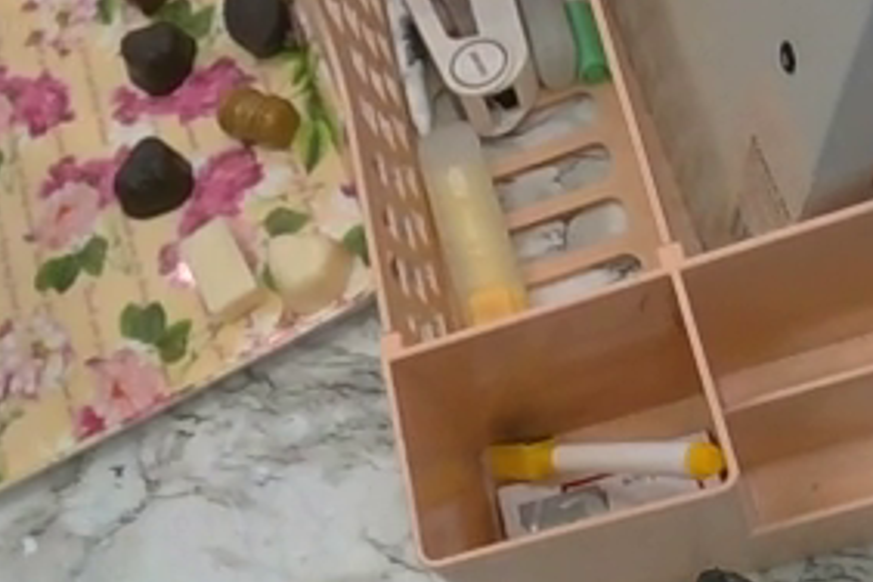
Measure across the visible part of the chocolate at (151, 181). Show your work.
Physical size ≈ 3.1 cm
Opposite edges: (123, 210), (178, 155)
Size in the image = √((178 - 123)² + (210 - 155)²) = 78 px
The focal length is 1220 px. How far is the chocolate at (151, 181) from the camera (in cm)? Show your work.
Distance = focal length × physical size / size in the image = 1220 × 3.1 / 78 = 48.5 cm
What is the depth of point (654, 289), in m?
0.323
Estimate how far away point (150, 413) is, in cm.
45.9
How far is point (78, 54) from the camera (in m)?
0.547
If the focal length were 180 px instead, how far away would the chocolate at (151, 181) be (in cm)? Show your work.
Distance = focal length × physical size / size in the image = 180 × 3.1 / 78 = 7.2 cm
